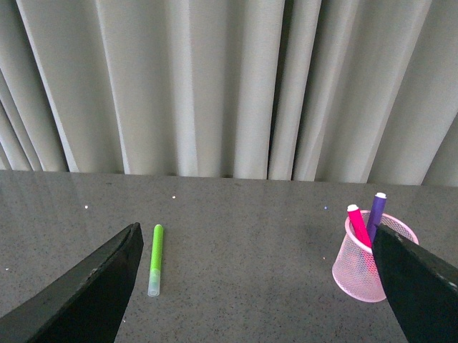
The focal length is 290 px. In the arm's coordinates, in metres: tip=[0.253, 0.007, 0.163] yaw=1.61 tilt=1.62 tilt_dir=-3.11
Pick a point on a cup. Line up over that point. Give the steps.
Cup: at (361, 269)
Where the gripper would land: below the picture
Gap right in the picture ≈ 0.173 m
Gap up in the picture ≈ 0.194 m
Picture right, in the arm's axes = (cos(yaw), sin(yaw)) = (cos(1.61), sin(1.61)) = (-0.039, 0.999)
Picture up, in the arm's axes = (-sin(yaw), cos(yaw)) = (-0.999, -0.039)
Move = gap right · picture right + gap up · picture up = 0.173 · (-0.039, 0.999) + 0.194 · (-0.999, -0.039) = (-0.201, 0.165) m
New position = tip + move = (0.253, 0.007) + (-0.201, 0.165) = (0.052, 0.172) m
Distance to move = √((-0.201)² + 0.165²) = 0.260 m
Lined up already (within 0.02 m)? 0.260 ≥ 0.02, so no
